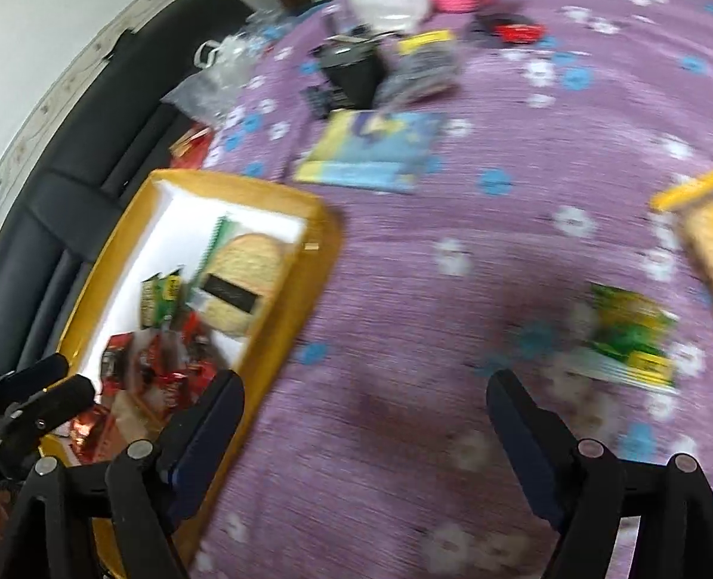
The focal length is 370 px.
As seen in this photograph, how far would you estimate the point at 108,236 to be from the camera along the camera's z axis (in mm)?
874

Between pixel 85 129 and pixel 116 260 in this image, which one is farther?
pixel 85 129

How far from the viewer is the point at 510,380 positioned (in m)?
0.103

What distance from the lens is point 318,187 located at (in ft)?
0.896

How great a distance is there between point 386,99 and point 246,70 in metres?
0.850

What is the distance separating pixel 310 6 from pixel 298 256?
1.211m

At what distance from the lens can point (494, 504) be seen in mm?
144

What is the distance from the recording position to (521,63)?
240mm

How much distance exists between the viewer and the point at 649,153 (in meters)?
0.170

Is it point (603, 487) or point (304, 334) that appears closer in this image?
point (603, 487)

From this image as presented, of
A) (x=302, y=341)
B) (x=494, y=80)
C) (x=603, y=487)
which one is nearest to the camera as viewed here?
(x=603, y=487)

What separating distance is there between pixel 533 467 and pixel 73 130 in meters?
1.262

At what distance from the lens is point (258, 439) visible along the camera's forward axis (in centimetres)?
21.0

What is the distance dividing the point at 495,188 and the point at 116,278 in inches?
13.91

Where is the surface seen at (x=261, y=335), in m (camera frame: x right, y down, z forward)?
(-0.053, 0.026, 0.199)

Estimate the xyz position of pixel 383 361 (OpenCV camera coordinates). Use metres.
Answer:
(0.015, 0.040, 0.199)

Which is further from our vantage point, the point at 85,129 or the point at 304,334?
the point at 85,129

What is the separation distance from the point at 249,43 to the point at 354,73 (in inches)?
33.98

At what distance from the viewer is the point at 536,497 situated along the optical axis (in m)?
0.070

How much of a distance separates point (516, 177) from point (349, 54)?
16.8cm

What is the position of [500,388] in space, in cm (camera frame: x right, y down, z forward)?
(4.3, 3.0, 10.2)

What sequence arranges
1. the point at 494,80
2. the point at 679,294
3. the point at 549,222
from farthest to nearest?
the point at 494,80
the point at 549,222
the point at 679,294

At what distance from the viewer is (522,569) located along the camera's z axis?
12.2cm
